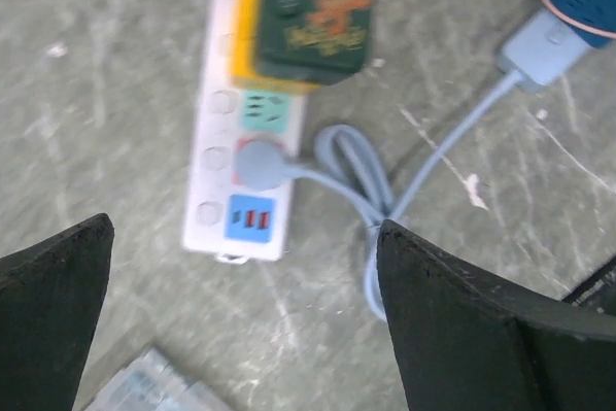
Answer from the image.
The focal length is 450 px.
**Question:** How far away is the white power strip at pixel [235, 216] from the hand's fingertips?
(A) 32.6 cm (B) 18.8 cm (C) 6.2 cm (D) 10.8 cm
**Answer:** (B) 18.8 cm

